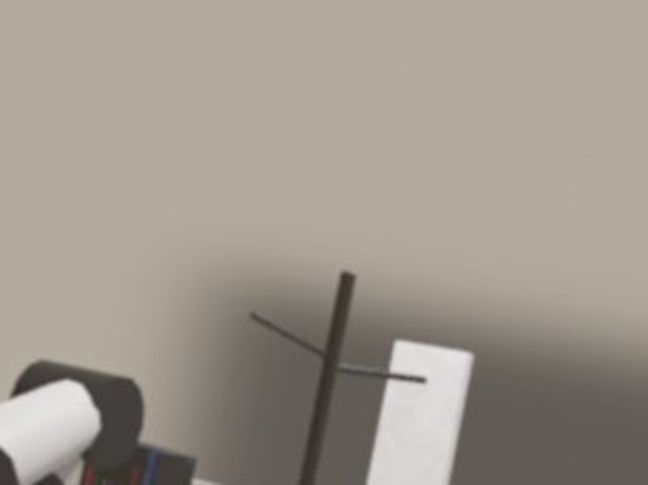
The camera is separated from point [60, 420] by 1.08 meters.
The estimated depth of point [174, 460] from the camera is 1.47 meters.
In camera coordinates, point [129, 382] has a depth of 1.24 meters.
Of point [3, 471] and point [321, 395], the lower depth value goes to point [3, 471].
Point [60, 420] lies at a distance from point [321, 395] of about 0.57 meters.
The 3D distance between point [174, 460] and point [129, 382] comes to 0.26 meters.
